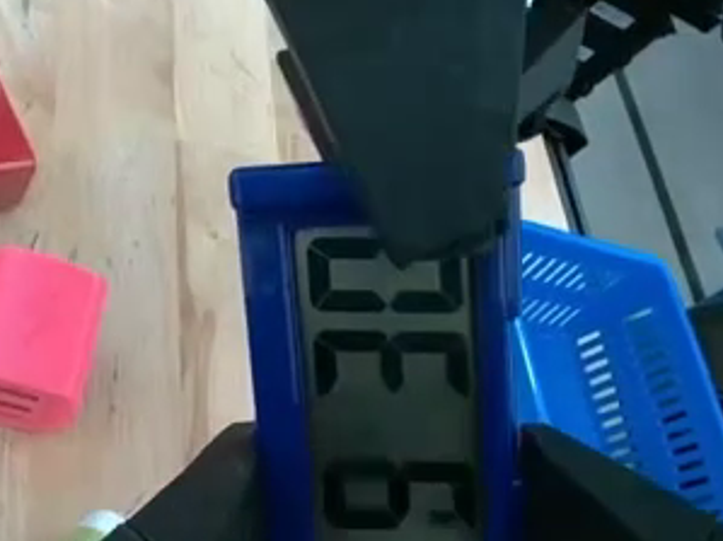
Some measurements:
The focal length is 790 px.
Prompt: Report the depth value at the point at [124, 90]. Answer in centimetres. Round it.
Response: about 30 centimetres

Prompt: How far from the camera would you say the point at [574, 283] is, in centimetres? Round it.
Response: about 35 centimetres

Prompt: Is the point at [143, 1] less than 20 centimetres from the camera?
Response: no

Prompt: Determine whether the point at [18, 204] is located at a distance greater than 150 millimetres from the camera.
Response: yes

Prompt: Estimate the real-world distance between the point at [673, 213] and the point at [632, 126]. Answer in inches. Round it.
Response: about 12 inches

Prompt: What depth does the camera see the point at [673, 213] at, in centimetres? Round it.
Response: about 228 centimetres

